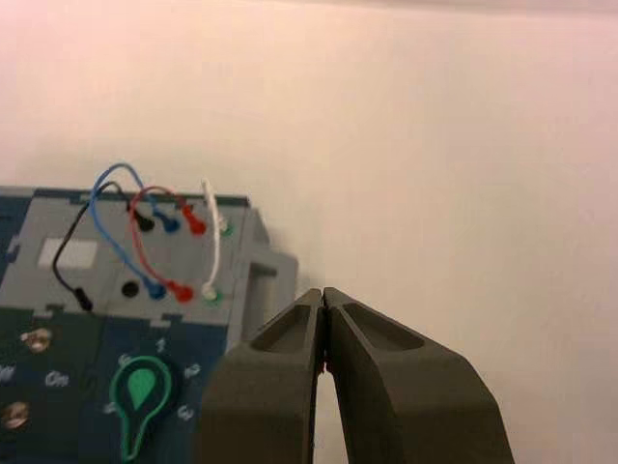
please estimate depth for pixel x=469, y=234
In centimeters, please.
41.0 cm
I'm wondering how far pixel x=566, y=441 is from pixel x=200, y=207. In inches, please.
14.2 in
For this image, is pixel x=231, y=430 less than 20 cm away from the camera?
yes
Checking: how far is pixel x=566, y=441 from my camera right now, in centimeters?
34.1 cm
